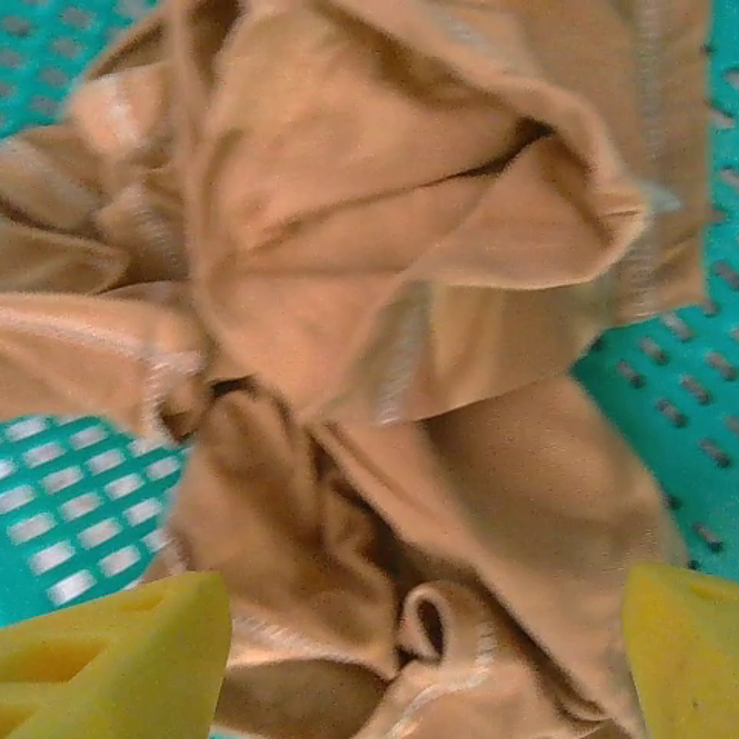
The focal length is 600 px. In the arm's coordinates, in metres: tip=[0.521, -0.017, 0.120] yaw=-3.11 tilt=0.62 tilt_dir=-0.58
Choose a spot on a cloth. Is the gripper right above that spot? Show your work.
Cloth: at (319, 242)
Where the gripper would land: (495, 538)
Gap right in the image ≈ -0.039 m
Gap up in the image ≈ 0.059 m
Image right, in the arm's axes = (cos(yaw), sin(yaw)) = (cos(-3.11), sin(-3.11)) = (-1.000, -0.032)
Image up, in the arm's axes = (-sin(yaw), cos(yaw)) = (0.032, -1.000)
Move = gap right · image right + gap up · image up = -0.039 · (-1.000, -0.032) + 0.059 · (0.032, -1.000) = (0.041, -0.058) m
Target = tip + move = (0.521, -0.017) + (0.041, -0.058) = (0.562, -0.075) m
Length of the move = √(0.041² + (-0.058)²) = 0.071 m
Lined up (within 0.02 m)? 0.071 ≥ 0.02, so no
